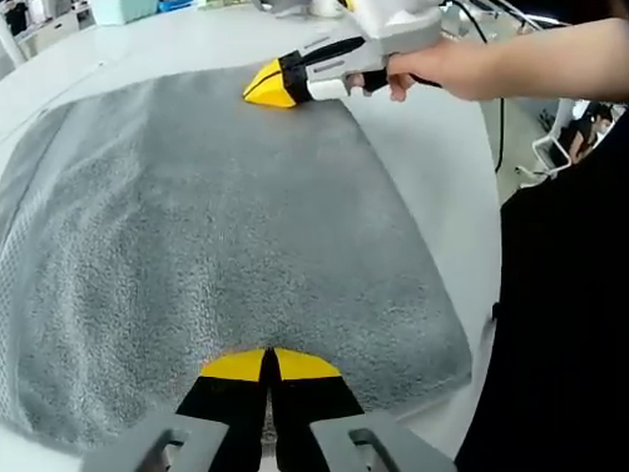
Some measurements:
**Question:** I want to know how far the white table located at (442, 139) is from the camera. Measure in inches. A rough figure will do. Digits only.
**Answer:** 10

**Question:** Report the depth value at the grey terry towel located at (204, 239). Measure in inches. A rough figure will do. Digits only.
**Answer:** 5

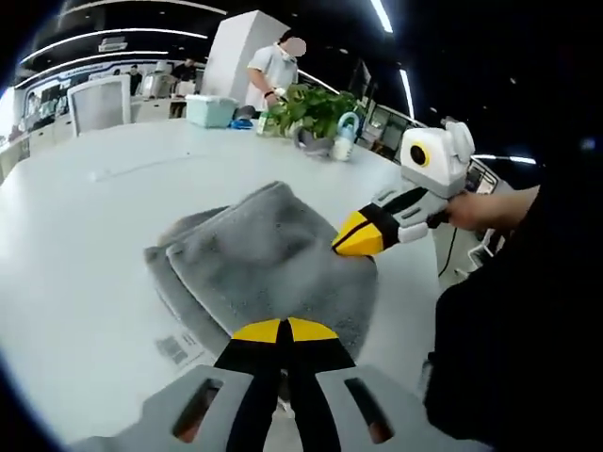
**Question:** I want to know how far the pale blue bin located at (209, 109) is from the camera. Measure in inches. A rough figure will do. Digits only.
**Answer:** 25

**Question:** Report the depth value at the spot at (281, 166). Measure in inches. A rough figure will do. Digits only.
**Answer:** 19

